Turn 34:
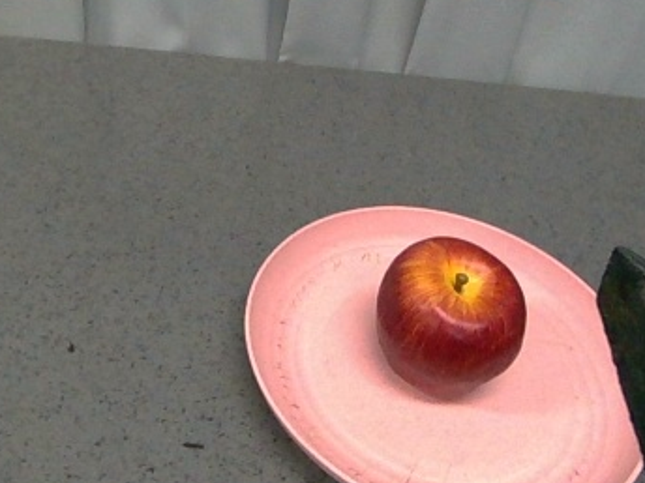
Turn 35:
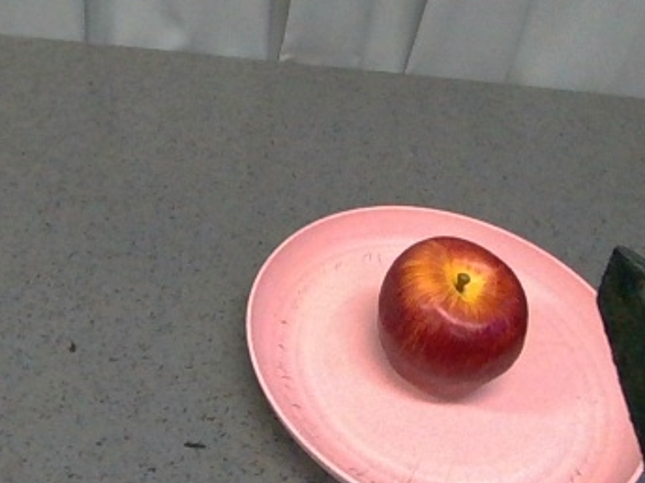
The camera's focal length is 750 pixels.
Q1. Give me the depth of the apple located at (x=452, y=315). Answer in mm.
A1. 381

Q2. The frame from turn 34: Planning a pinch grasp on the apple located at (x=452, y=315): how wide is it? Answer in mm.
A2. 80

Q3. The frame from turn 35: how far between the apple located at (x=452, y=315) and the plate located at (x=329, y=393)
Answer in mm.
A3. 84

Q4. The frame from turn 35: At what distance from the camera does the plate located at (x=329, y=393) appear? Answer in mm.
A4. 413

